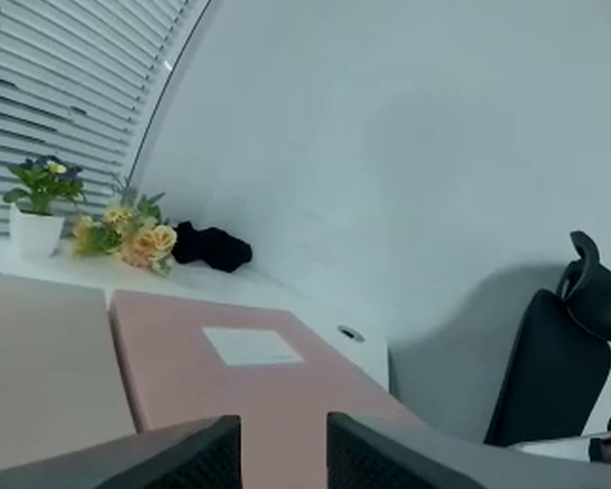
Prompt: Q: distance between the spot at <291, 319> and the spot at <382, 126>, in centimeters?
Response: 57.1 centimeters.

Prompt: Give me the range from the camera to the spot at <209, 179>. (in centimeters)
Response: 77.6 centimeters.

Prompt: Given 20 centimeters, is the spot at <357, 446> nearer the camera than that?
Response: Yes.

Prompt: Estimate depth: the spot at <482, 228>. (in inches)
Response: 25.1 inches.

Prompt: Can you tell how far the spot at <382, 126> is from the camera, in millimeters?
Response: 703 millimeters.

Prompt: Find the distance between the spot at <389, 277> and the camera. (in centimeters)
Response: 69.2 centimeters.

